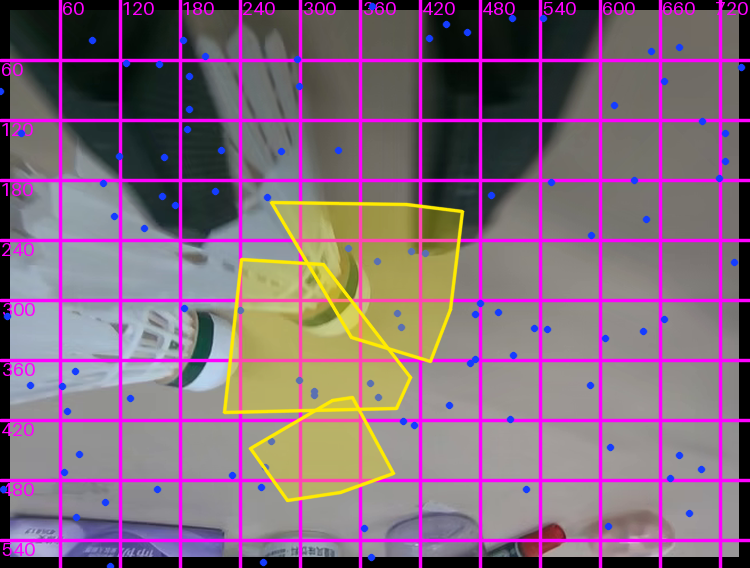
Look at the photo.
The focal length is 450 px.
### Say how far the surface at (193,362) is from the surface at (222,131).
94 millimeters

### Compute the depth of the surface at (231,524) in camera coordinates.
313 millimeters

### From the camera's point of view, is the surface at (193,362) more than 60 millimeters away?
yes

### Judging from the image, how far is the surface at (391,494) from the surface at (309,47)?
279 millimeters

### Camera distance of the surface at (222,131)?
81 millimeters

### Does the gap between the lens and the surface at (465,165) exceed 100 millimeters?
no

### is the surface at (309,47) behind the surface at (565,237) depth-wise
no

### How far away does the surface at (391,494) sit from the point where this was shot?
294 millimeters

